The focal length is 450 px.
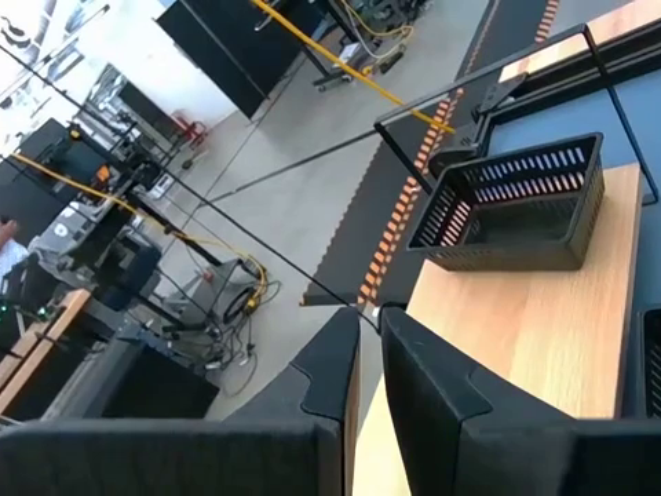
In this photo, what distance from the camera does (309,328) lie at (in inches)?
83.51

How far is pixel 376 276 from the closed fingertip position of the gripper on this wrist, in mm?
1902

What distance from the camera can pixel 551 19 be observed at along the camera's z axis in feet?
7.948

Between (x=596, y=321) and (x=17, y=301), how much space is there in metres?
2.699

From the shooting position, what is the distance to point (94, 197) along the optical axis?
2.379 meters

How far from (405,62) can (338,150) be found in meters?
0.914

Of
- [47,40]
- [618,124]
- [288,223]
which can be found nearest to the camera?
[618,124]

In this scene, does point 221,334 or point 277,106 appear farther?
point 277,106

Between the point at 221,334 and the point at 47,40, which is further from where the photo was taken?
the point at 47,40

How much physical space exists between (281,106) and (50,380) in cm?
376.6

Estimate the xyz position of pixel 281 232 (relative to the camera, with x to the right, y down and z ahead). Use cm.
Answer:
(-33.5, -10.8, 306.0)

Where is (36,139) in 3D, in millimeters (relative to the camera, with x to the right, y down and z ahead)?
(-1479, -544, 2221)

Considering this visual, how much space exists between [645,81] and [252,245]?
2889 millimetres

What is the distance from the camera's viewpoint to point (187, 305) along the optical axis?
9.605ft

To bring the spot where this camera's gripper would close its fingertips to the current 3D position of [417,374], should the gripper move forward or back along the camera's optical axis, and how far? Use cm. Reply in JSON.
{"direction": "back", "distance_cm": 3.4}

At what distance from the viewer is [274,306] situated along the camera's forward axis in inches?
97.61

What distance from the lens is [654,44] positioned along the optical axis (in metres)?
0.497

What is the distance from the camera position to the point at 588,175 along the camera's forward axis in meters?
0.337

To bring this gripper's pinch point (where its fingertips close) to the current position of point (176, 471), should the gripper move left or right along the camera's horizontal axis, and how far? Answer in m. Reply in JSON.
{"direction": "left", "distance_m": 0.022}

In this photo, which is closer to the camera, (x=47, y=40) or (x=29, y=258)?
(x=29, y=258)

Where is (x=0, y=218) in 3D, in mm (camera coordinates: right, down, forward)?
(-1623, -146, 2167)

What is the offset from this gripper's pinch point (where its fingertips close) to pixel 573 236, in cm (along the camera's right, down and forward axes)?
(16.7, -2.9, 21.5)

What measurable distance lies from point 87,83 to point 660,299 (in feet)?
18.110

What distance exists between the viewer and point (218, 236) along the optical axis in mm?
3705

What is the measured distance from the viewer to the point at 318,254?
2507mm

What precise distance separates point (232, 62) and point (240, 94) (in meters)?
0.345

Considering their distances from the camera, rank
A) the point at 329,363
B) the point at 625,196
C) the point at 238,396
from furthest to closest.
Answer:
the point at 238,396, the point at 625,196, the point at 329,363
